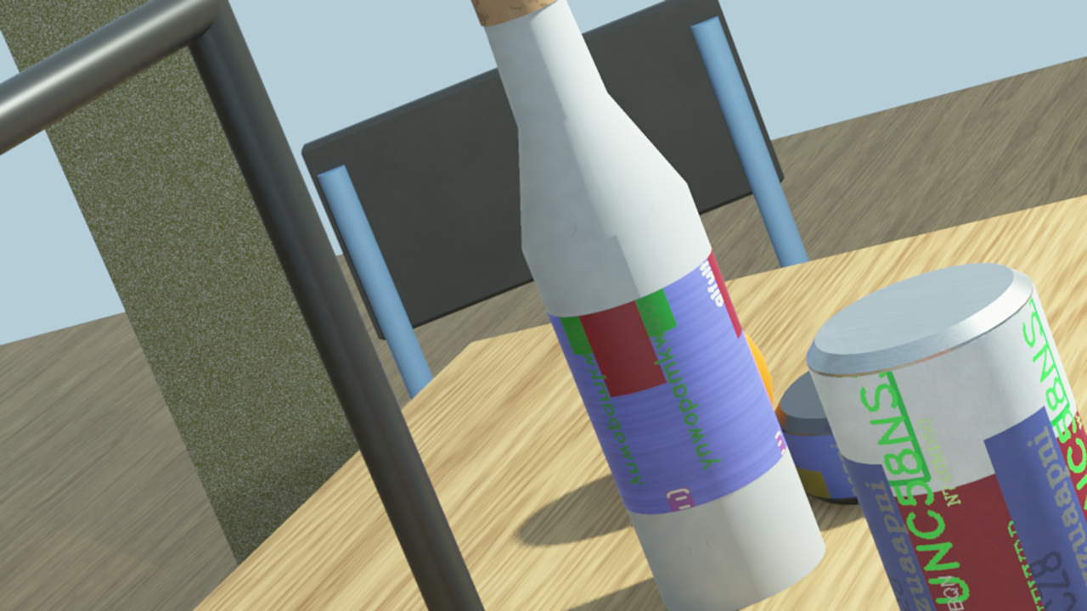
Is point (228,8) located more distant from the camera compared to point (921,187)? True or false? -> False.
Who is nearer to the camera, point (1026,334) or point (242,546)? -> Point (1026,334).
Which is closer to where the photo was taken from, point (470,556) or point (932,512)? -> Point (932,512).
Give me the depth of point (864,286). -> 122.4 cm.
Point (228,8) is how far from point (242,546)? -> 331.5 cm.
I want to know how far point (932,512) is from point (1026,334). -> 5.5 cm.
